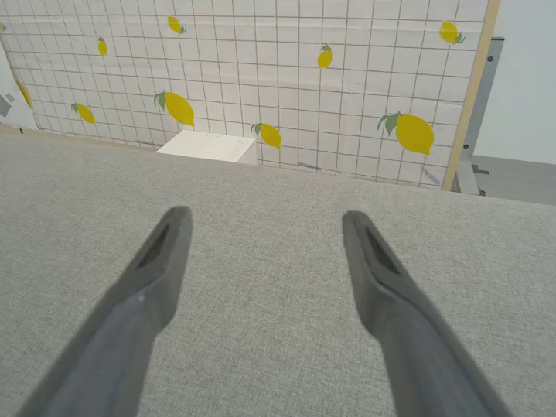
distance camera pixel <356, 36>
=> I'd say 76.4 cm.
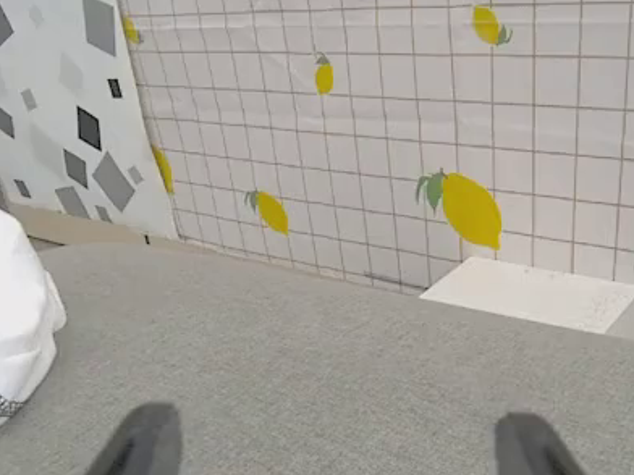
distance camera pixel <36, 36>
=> I'd say 141.6 cm.
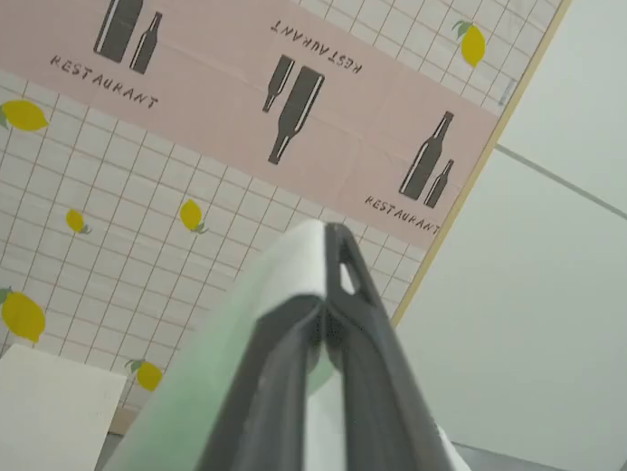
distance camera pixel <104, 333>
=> I'd say 85.9 cm.
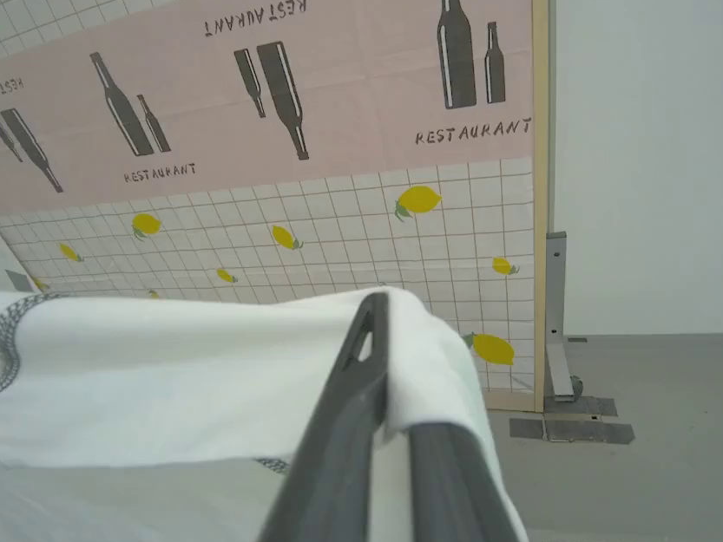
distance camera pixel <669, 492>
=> I'd say 76.4 cm.
